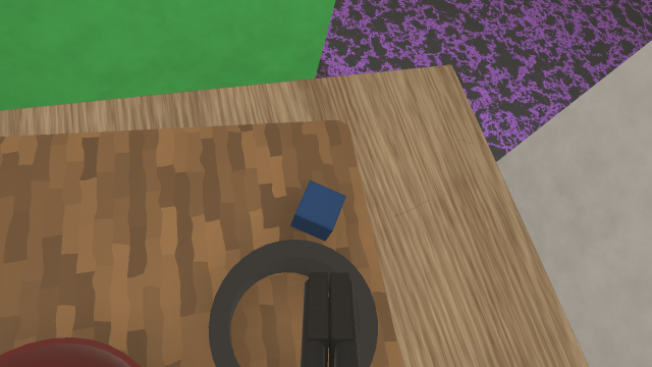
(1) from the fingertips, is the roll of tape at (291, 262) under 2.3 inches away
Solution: No.
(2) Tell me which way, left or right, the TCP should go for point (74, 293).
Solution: Left.
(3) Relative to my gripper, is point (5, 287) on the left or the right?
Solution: Left.
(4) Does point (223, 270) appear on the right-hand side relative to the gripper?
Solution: No.
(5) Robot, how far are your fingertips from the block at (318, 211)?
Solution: Roughly 147 millimeters.
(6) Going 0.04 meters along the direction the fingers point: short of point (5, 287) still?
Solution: Yes.
